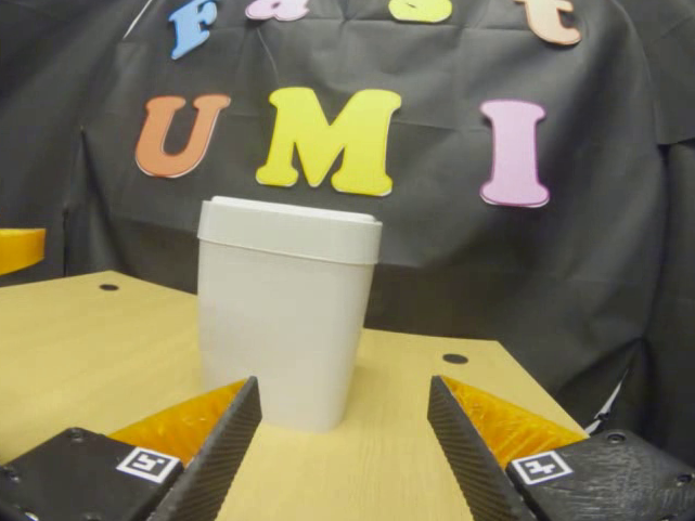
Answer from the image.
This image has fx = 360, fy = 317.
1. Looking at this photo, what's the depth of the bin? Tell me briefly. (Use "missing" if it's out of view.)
That's 0.358 m.
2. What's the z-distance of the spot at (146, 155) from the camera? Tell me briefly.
I'd say 0.878 m.
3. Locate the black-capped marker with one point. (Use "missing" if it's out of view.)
missing
